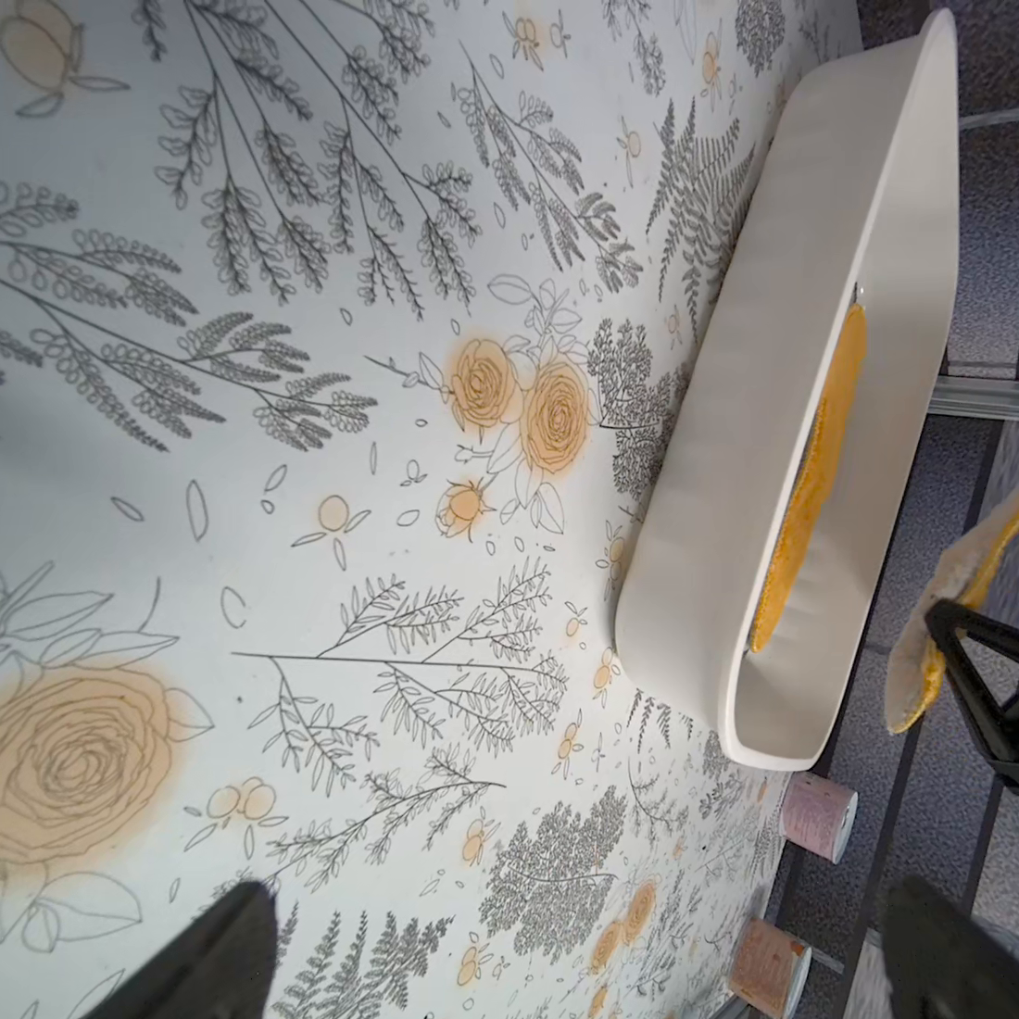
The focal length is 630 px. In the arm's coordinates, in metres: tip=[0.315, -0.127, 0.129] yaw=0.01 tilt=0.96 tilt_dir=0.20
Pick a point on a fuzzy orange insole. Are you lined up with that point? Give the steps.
Fuzzy orange insole: pixel (817, 472)
Going straight down, the gripper lands at: (212, 688)
Gap right in the picture: about 0.364 m
Gap up in the picture: about -0.003 m
Picture right, in the arm's axes = (cos(yaw), sin(yaw)) = (cos(0.01), sin(0.01)) = (1.000, 0.010)
Picture up, in the arm's axes = (-sin(yaw), cos(yaw)) = (-0.010, 1.000)
Move = gap right * picture right + gap up * picture up = 0.364 * (1.000, 0.010) + (-0.003) * (-0.010, 1.000) = (0.364, 0.001) m
New position = tip + move = (0.315, -0.127) + (0.364, 0.001) = (0.679, -0.126) m
Distance to move = sqrt(0.364^2 + 0.001^2) = 0.364 m
Lined up (within 0.02 m)? 0.364 >= 0.02, so no
